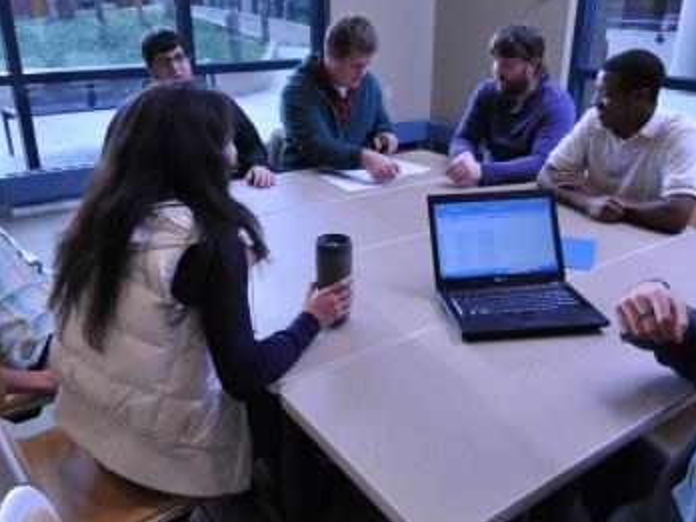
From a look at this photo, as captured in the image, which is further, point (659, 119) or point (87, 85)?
point (87, 85)

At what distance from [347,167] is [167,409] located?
4.78ft

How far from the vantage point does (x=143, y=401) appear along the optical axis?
3.87 ft

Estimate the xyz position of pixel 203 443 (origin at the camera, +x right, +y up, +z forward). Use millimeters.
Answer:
(-271, -341, 1228)

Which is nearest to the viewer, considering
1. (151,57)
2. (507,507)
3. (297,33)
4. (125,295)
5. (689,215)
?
(507,507)

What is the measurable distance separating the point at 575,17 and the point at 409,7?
54.1 inches

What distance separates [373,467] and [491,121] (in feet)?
6.46

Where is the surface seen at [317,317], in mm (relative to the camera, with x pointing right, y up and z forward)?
(-60, -110, 1278)

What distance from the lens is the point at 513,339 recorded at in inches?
50.7

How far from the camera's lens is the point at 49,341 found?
160cm

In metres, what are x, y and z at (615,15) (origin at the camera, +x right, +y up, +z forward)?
(1.86, 1.71, 4.29)

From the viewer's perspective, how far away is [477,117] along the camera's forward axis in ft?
8.64

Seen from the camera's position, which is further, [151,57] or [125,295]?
[151,57]

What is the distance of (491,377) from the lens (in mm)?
1163

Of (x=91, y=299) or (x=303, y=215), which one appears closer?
(x=91, y=299)

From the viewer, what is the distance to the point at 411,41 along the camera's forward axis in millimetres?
5171

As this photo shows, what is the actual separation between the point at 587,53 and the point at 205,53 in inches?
107

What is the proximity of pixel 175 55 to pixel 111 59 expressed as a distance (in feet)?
6.72

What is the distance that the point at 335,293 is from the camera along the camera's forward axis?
132cm

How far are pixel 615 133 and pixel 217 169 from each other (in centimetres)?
148

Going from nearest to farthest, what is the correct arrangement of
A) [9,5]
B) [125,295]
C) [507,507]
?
[507,507] < [125,295] < [9,5]

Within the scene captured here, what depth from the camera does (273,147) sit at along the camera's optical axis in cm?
285

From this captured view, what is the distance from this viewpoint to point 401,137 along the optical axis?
5444mm
